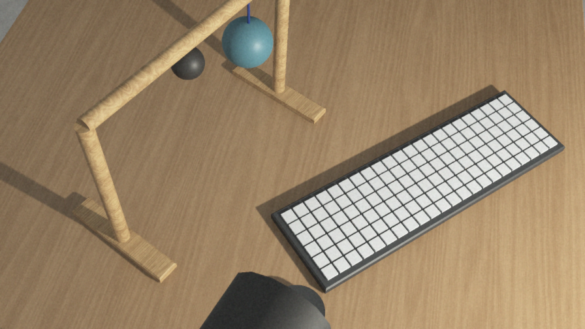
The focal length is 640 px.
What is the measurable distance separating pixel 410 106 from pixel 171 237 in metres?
0.419

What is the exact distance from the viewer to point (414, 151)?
0.930m

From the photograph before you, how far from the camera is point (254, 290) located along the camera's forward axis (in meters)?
0.313

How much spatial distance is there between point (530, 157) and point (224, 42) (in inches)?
18.55

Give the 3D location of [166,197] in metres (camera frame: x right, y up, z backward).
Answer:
(-0.174, -0.045, -0.886)

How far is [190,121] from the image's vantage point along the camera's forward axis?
964mm

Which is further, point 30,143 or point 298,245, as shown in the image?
point 30,143

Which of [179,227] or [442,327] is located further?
[179,227]

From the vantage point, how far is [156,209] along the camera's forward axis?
34.44 inches

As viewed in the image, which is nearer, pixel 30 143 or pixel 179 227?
pixel 179 227

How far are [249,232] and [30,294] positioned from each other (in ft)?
0.932

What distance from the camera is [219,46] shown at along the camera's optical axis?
1.054 metres

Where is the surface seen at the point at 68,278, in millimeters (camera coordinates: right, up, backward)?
(-283, -144, -812)

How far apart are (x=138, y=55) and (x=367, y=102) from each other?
37.4 centimetres

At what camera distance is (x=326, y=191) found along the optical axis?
34.95 inches

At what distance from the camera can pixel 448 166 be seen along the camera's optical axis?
0.918 meters

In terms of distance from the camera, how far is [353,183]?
0.896 metres

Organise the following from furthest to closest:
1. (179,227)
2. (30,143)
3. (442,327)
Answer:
1. (30,143)
2. (179,227)
3. (442,327)

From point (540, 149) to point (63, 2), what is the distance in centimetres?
81.2

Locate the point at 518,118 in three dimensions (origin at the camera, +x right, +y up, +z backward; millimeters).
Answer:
(343, 70, -978)

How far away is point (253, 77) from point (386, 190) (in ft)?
0.920

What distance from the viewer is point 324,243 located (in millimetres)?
839

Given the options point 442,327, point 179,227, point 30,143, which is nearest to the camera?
point 442,327
